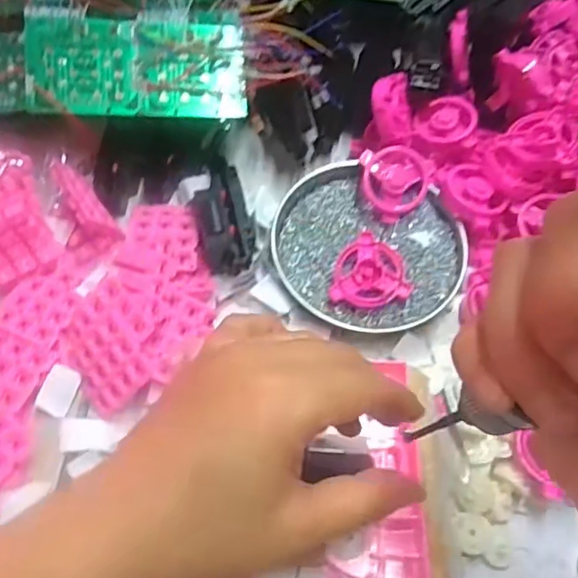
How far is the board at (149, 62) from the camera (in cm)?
39.3
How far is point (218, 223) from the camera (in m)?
0.407
